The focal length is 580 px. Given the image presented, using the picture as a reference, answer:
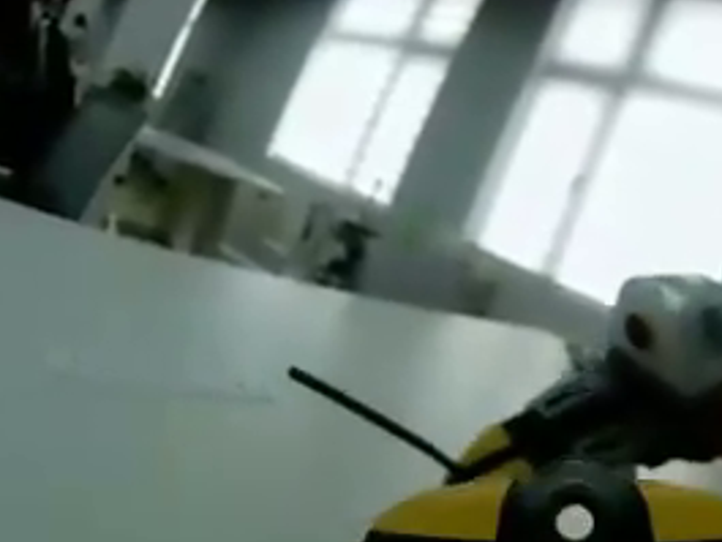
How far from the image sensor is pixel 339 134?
4.023 meters

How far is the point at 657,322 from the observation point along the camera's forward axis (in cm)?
26.2

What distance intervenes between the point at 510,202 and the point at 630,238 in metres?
0.707

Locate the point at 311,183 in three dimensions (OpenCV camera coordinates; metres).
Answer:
(-0.367, -0.609, 4.144)

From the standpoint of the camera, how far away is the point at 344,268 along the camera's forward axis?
3.199 m

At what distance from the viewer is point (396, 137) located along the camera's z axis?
360.0cm

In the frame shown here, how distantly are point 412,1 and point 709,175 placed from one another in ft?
8.155

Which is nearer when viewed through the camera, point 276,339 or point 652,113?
point 276,339

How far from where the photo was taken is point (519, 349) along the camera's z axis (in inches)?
65.61

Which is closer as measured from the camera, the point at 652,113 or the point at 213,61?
the point at 652,113

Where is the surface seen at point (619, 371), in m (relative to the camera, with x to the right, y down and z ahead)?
(0.146, 0.061, 0.307)

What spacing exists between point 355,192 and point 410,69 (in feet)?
2.863

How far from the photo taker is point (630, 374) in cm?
29.8

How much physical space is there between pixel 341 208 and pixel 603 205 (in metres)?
1.829

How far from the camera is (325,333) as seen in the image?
1.129 m

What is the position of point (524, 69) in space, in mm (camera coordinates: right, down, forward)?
(870, -1125, 2981)

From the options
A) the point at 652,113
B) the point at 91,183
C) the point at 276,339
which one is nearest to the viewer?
the point at 276,339

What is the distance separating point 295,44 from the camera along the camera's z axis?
4680 millimetres

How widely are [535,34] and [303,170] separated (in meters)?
1.976

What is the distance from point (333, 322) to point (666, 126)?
2003 mm

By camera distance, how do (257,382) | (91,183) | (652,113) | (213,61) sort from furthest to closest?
1. (213,61)
2. (652,113)
3. (91,183)
4. (257,382)

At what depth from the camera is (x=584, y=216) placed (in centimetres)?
260.8
